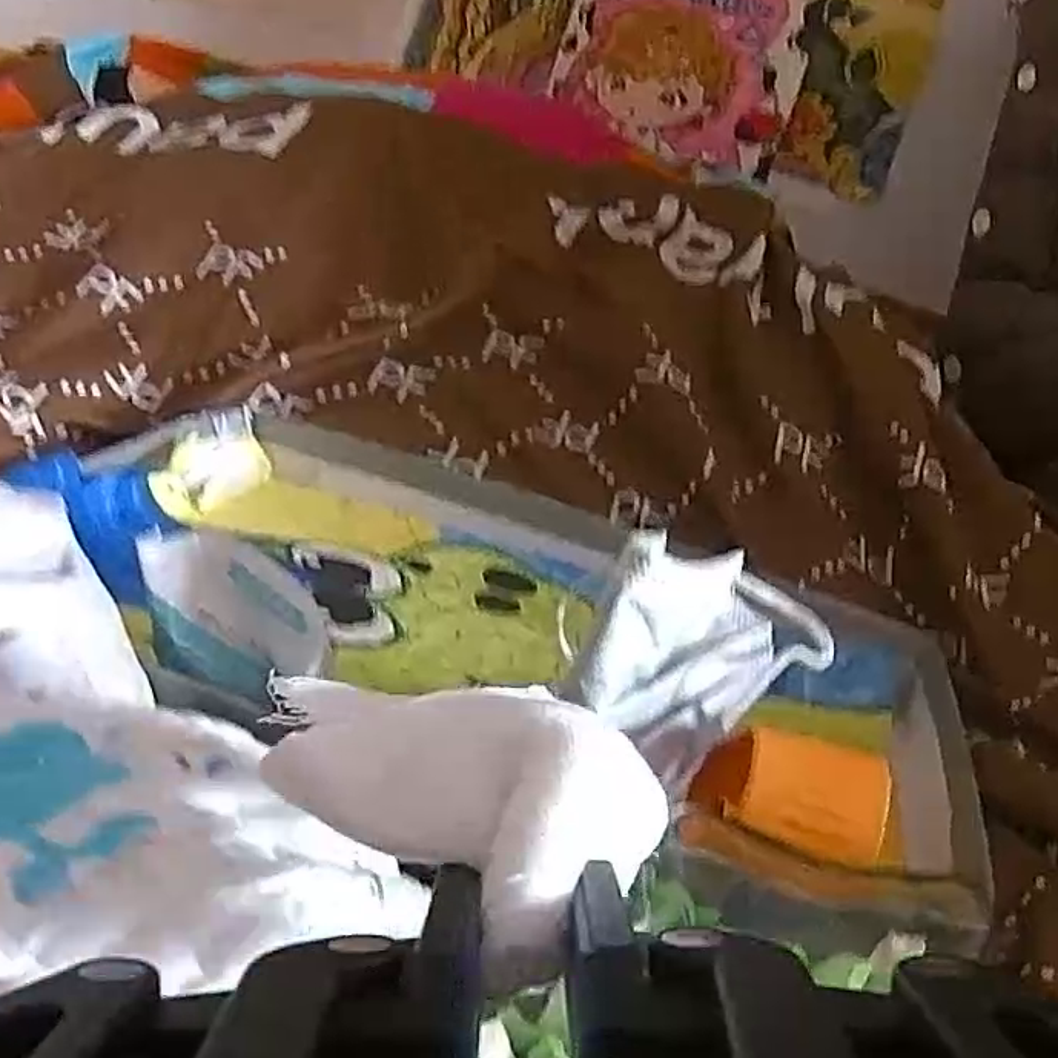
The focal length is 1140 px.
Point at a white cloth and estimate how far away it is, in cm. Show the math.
Position in the image: (490, 780)
Edge pixels: (388, 855), (541, 688)
Span in the image = √((541 - 388)² + (855 - 688)²) = 226 px
True span ≈ 3.1 cm
Distance from the camera = focal length · true span / span in the image = 1140 · 3.1 / 226 = 15.6 cm
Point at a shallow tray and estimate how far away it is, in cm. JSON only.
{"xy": [949, 762], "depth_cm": 39.4}
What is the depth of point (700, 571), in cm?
29.4
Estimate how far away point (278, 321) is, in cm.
61.4
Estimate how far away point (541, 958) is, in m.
0.123
